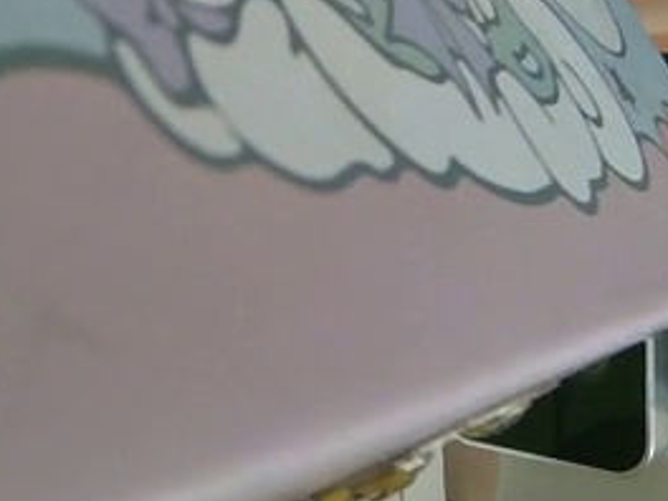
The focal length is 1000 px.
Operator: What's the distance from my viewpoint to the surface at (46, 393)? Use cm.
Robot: Approx. 4.7 cm
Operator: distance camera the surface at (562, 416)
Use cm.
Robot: Approx. 19.5 cm
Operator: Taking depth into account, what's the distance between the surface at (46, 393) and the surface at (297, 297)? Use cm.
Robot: Approx. 2.2 cm
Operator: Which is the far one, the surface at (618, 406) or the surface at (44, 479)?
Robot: The surface at (618, 406)
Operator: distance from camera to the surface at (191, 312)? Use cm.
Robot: Approx. 5.7 cm
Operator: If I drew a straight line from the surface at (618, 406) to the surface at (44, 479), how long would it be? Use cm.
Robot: Approx. 15.7 cm
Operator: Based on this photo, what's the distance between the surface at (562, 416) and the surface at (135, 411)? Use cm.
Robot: Approx. 15.5 cm
